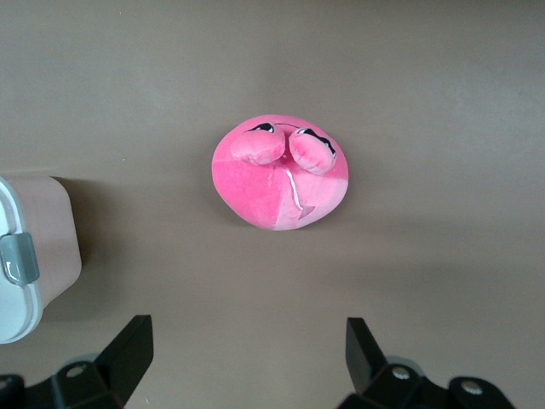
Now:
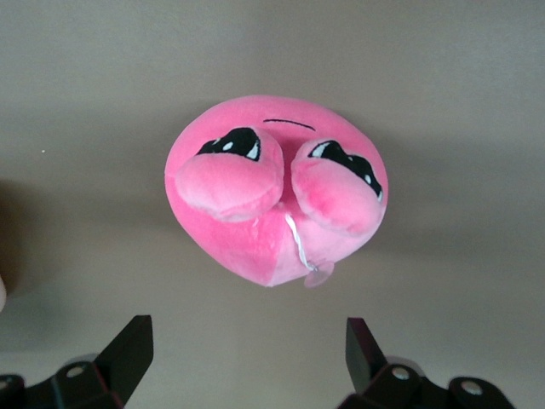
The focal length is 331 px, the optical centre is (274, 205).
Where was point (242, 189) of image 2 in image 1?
[266, 143]
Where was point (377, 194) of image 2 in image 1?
[332, 152]
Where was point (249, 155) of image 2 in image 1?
[269, 130]
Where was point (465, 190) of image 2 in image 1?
[403, 178]
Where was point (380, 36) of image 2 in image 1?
[339, 84]
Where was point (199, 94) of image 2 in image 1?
[230, 120]
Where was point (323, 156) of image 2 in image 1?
[304, 132]
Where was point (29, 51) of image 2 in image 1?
[125, 97]
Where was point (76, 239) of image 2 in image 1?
[137, 223]
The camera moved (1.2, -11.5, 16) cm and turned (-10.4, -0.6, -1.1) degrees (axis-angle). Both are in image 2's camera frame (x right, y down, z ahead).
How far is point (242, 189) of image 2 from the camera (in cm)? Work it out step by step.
In image 1: (266, 143)
Lens distortion: small
Without the rotation = (266, 143) rotated by (10.4, 0.6, 1.1) degrees = (271, 78)
Parallax in y = 78 - 189 = -111 px
Pixels from centre = 78 - 205 = -127 px
Depth = (focal length * move down - pixels from centre * move ahead) / parallax = (331 * (-11.5) - (-127) * 16) / (-111) = (-3806.5 - (-2032)) / (-111) = -1774.5 / (-111) = 16.0 cm
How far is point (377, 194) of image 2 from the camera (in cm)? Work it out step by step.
In image 1: (332, 152)
Lens distortion: small
Without the rotation = (332, 152) rotated by (10.4, 0.6, 1.1) degrees = (340, 89)
Parallax in y = 89 - 194 = -105 px
Pixels from centre = 89 - 205 = -116 px
Depth = (focal length * move down - pixels from centre * move ahead) / parallax = (331 * (-11.5) - (-116) * 16) / (-105) = (-3806.5 - (-1856)) / (-105) = -1950.5 / (-105) = 18.6 cm
